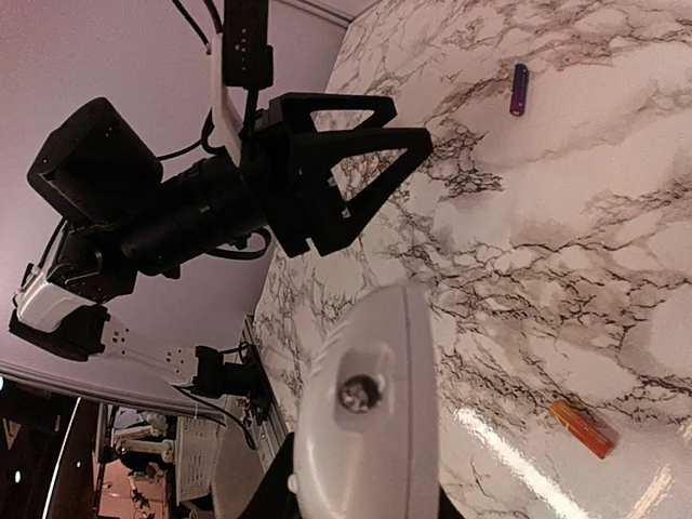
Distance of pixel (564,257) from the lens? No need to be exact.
It's 19 centimetres away.
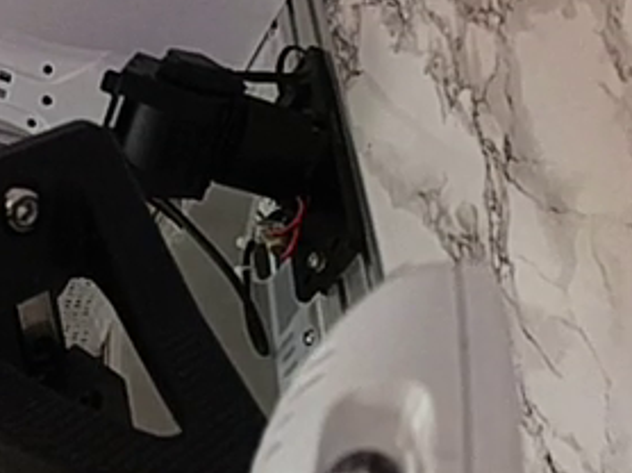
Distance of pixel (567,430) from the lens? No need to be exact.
It's 28 centimetres away.
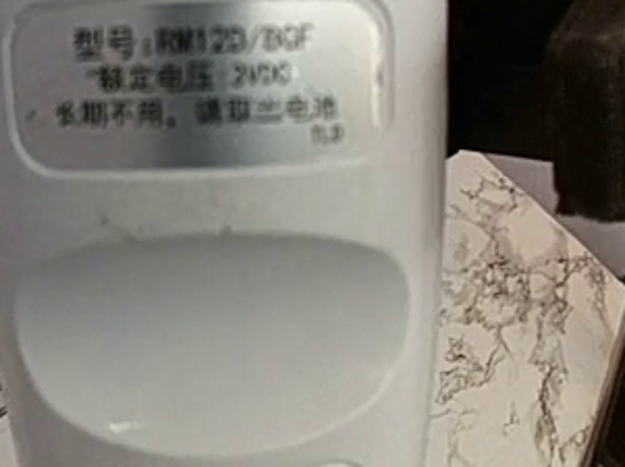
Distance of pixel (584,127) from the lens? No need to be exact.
It's 5 centimetres away.
